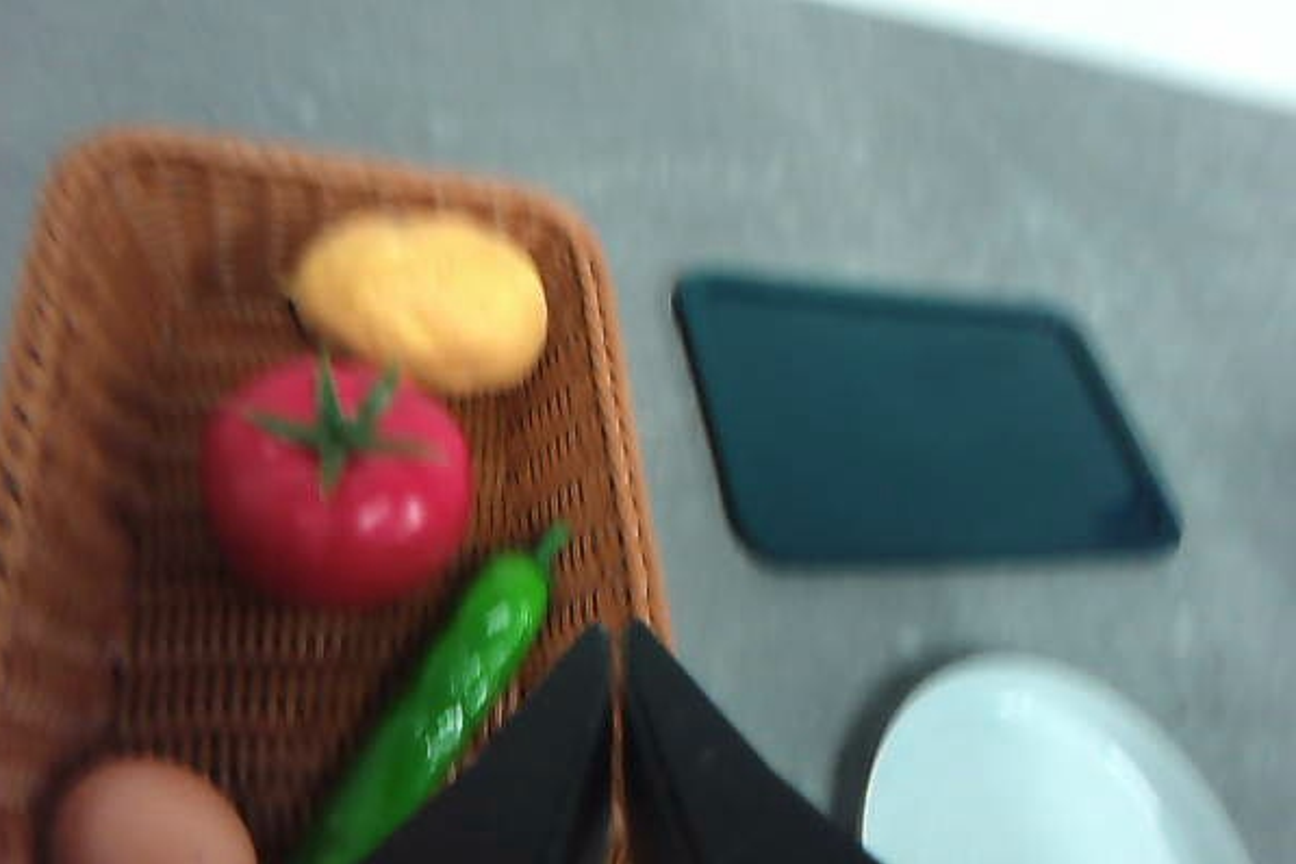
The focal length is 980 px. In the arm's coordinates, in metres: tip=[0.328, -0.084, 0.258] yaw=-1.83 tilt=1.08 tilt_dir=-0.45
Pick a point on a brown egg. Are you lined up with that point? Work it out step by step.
Brown egg: at (150, 845)
Going straight down, the gripper lands: below the picture
Error right in the picture ≈ -0.064 m
Error up in the picture ≈ 0.020 m
Picture right, in the arm's axes = (cos(yaw), sin(yaw)) = (cos(-1.83), sin(-1.83)) = (-0.256, -0.967)
Picture up, in the arm's axes = (-sin(yaw), cos(yaw)) = (0.967, -0.256)
Move = error right × picture right + error up × picture up = -0.064 × (-0.256, -0.967) + 0.020 × (0.967, -0.256) = (0.036, 0.057) m
Goal = tip + move = (0.328, -0.084) + (0.036, 0.057) = (0.364, -0.027) m
Length of the move = √(0.036² + 0.057²) = 0.067 m
Lined up (within 0.02 m)? 0.067 ≥ 0.02, so no
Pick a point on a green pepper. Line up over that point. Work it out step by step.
Green pepper: at (435, 710)
Going straight down, the gripper lands: below the picture
Error right in the picture ≈ 0.004 m
Error up in the picture ≈ 0.067 m
Picture right, in the arm's axes = (cos(yaw), sin(yaw)) = (cos(-1.83), sin(-1.83)) = (-0.256, -0.967)
Picture up, in the arm's axes = (-sin(yaw), cos(yaw)) = (0.967, -0.256)
Move = error right × picture right + error up × picture up = 0.004 × (-0.256, -0.967) + 0.067 × (0.967, -0.256) = (0.064, -0.021) m
Goal = tip + move = (0.328, -0.084) + (0.064, -0.021) = (0.392, -0.105) m
Length of the move = √(0.064² + (-0.021)²) = 0.067 m
Lined up before moving (within 0.02 m)? 0.067 ≥ 0.02, so no
